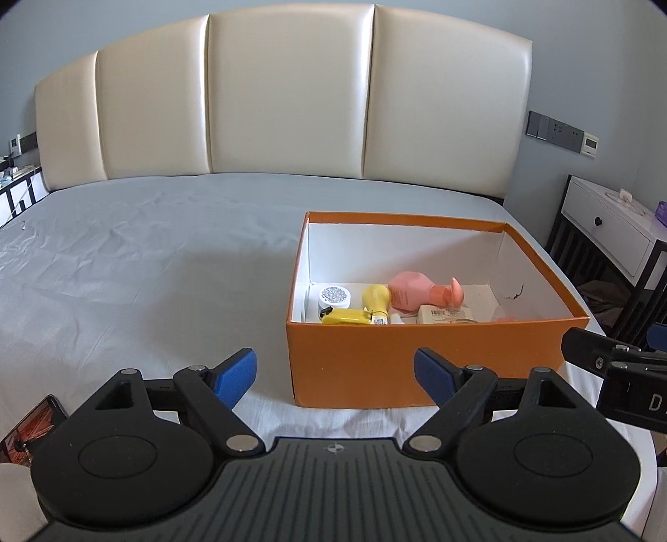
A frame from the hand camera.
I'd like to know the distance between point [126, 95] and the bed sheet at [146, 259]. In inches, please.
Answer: 27.2 inches
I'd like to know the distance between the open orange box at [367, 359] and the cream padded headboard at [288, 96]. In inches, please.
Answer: 30.1 inches
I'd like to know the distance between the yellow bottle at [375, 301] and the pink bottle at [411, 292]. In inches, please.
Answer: 1.8 inches
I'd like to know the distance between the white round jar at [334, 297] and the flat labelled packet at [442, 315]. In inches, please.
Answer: 5.3 inches
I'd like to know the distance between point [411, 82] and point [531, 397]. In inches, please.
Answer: 33.1 inches
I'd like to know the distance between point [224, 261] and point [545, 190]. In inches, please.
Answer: 41.3 inches
